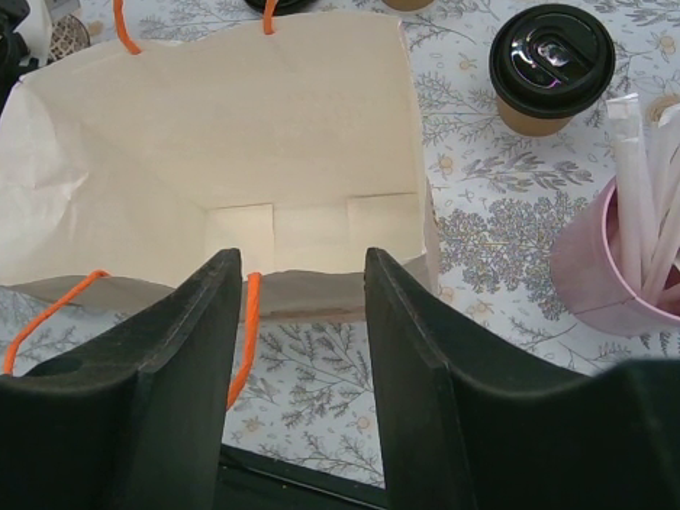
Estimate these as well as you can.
The black lid at x=553, y=55 has a width of 9 cm.
